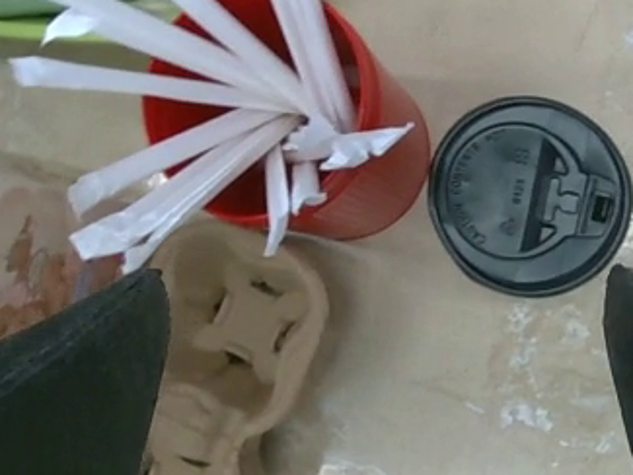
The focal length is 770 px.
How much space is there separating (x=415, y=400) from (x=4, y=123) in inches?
13.49

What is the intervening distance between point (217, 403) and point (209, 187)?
14.6 centimetres

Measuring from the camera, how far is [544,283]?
1.064 ft

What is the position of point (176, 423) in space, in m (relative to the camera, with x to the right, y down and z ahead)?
(-0.073, 0.097, 0.417)

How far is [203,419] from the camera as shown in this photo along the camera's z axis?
41.6 cm

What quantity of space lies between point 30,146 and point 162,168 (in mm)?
250

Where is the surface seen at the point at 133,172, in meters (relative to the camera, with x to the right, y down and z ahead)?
(-0.074, -0.027, 0.320)

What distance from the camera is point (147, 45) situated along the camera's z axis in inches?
13.16

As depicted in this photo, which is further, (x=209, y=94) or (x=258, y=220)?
(x=209, y=94)

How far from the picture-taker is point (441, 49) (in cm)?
46.1

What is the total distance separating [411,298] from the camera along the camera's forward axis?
45.8 centimetres

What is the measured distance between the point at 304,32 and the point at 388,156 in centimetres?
7.1

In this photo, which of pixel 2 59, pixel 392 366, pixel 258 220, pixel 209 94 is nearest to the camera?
pixel 258 220

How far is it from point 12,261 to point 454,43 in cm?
27.4

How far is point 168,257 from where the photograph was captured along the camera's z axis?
431 mm

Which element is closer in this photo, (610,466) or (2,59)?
(610,466)

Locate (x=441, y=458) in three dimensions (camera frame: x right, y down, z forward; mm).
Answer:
(73, 128, 448)

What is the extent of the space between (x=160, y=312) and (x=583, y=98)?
0.353 meters

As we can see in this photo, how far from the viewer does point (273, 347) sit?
0.443 meters

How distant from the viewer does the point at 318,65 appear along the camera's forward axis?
0.350 m

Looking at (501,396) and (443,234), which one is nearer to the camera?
(443,234)

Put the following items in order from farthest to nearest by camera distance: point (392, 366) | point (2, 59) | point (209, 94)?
point (2, 59) → point (392, 366) → point (209, 94)

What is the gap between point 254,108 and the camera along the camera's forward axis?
0.378 m
